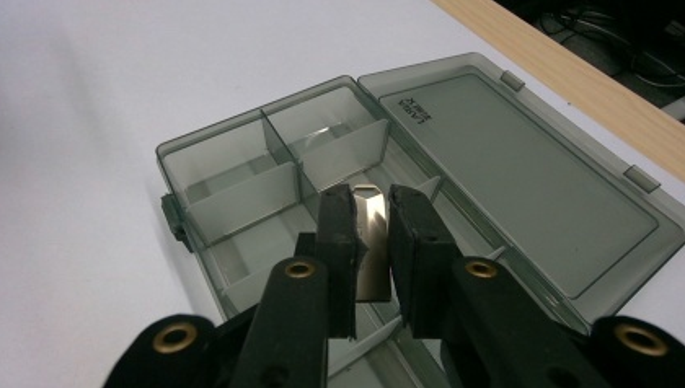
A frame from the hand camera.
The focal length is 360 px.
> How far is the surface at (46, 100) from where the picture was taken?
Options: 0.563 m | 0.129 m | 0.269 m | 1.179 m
0.269 m
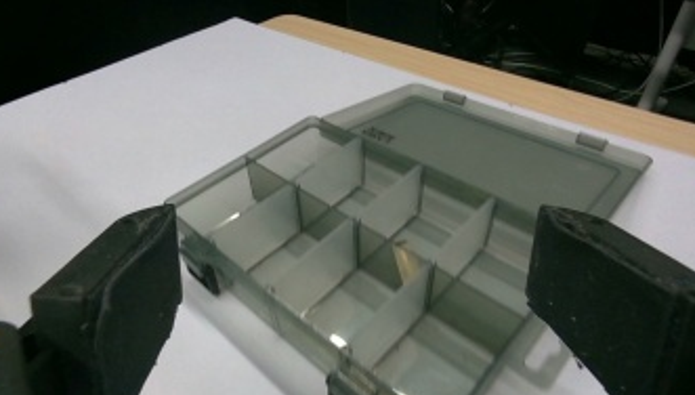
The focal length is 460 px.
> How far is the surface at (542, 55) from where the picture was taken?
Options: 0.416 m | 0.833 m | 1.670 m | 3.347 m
1.670 m
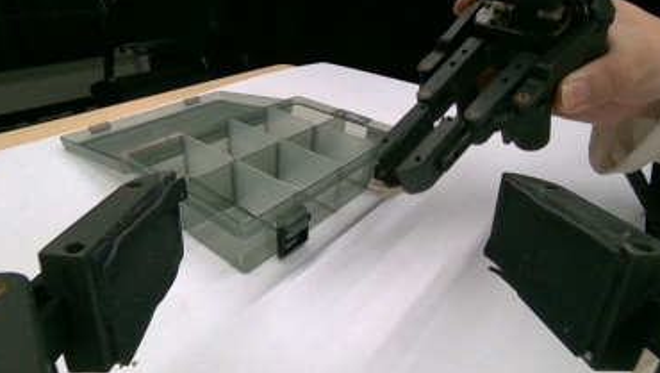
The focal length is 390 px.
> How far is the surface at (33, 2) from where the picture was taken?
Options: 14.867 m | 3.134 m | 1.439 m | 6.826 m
1.439 m
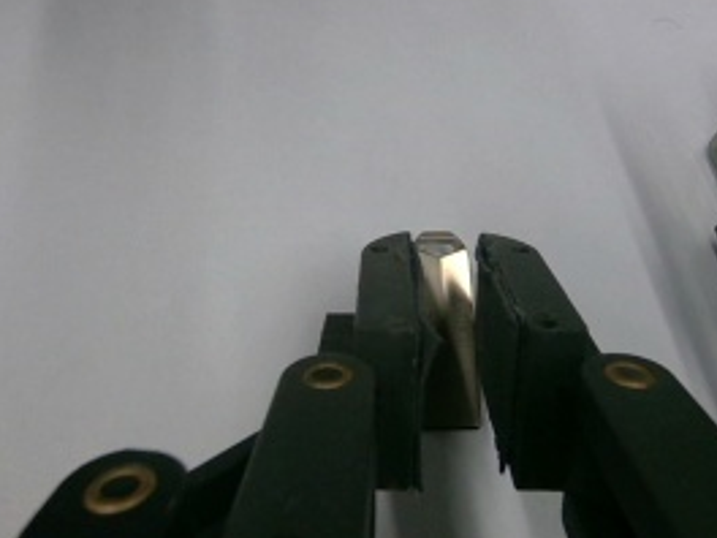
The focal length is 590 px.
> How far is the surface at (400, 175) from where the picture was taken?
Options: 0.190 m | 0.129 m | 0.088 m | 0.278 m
0.129 m
